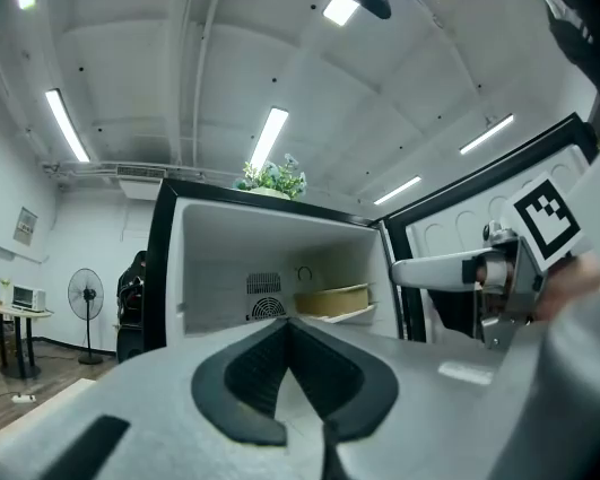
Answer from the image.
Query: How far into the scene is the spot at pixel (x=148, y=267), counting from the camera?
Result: 0.12 metres
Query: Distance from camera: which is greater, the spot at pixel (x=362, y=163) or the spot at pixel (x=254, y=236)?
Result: The spot at pixel (x=362, y=163)
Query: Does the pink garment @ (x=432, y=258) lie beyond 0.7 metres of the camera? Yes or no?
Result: No pink garment in view, so I can't say.
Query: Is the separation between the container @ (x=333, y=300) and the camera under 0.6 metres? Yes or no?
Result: Yes
